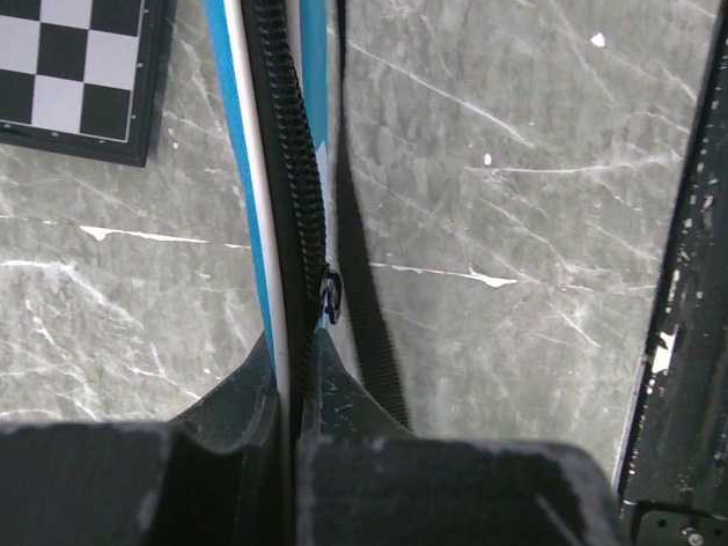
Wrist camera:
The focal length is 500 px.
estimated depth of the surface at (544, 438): 39.1 centimeters
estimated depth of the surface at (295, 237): 10.3 centimeters
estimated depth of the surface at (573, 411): 38.8 centimeters
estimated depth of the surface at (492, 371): 38.4 centimeters
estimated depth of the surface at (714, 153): 36.2 centimeters
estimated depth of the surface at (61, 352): 38.1 centimeters
